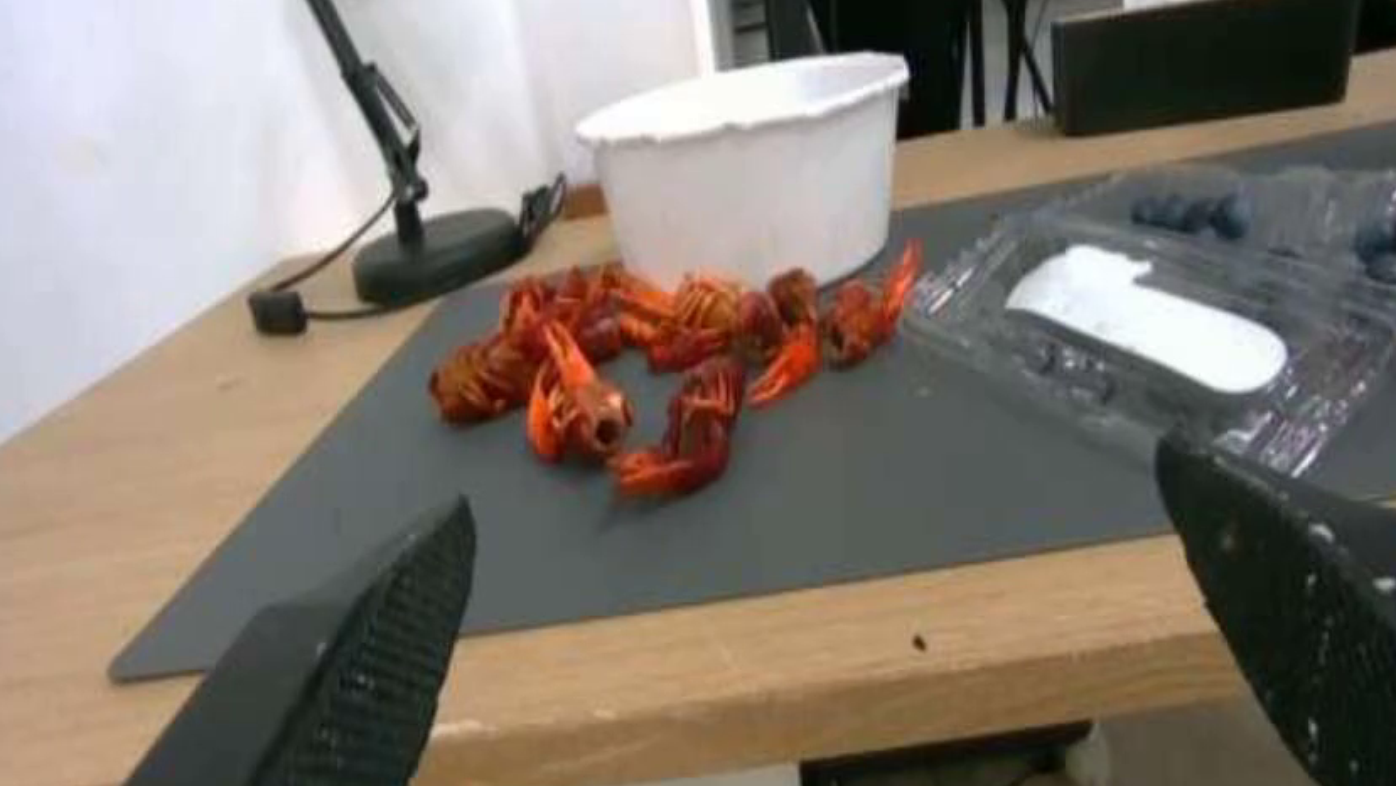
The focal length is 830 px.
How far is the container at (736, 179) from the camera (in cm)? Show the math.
Real size: about 18.1 cm
Opposite edges: (606, 194), (891, 162)
Size in the image = sqrt((891 - 606)^2 + (194 - 162)^2) = 287 px
Depth = focal length * real size / size in the image = 830 * 18.1 / 287 = 52.3 cm
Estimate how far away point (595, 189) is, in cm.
80.7
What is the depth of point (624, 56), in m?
0.784
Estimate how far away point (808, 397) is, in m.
0.405
